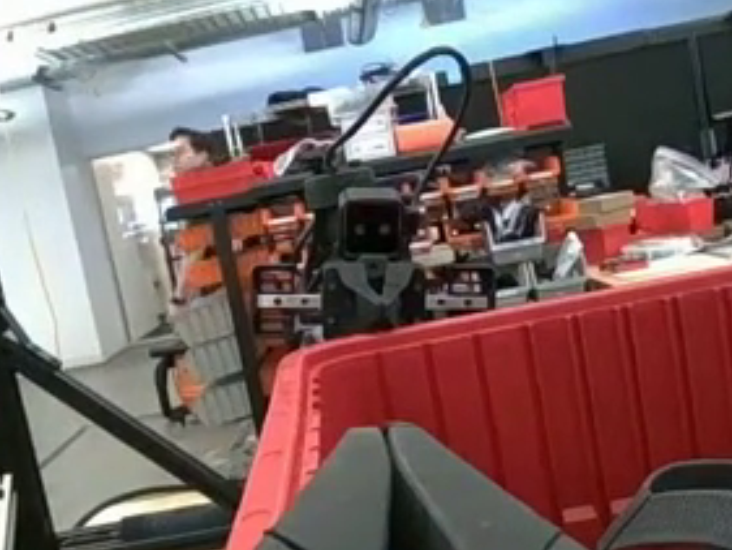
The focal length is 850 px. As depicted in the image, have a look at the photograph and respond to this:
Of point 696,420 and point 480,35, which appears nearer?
point 696,420

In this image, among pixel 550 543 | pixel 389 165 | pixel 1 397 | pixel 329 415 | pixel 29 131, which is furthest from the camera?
pixel 29 131

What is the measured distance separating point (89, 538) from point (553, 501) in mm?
478

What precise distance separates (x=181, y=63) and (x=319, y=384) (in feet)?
18.170

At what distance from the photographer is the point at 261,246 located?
267.7 centimetres

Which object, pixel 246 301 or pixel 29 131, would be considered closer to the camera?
pixel 246 301

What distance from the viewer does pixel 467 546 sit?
2.81 inches

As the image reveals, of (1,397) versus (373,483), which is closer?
(373,483)

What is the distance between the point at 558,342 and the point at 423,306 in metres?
0.112

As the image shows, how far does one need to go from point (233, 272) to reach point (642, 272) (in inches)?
49.15

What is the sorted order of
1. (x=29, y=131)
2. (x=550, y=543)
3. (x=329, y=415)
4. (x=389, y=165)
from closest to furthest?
(x=550, y=543) → (x=329, y=415) → (x=389, y=165) → (x=29, y=131)

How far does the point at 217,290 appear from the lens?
112.44 inches

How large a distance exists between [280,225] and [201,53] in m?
3.561

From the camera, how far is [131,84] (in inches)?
222.84

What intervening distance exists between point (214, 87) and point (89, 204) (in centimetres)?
116.4

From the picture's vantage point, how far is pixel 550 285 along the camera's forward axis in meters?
2.366

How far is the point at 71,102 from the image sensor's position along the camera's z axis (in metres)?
5.619

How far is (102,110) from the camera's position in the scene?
5.633 meters

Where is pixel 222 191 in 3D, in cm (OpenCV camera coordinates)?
(-46.7, -26.6, 270.1)

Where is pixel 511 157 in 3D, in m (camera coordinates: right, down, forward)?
(0.400, -0.325, 2.422)

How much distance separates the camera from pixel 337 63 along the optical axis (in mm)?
5785

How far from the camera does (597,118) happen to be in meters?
4.949

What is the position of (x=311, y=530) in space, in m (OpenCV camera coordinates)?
(-0.005, 0.022, 0.073)
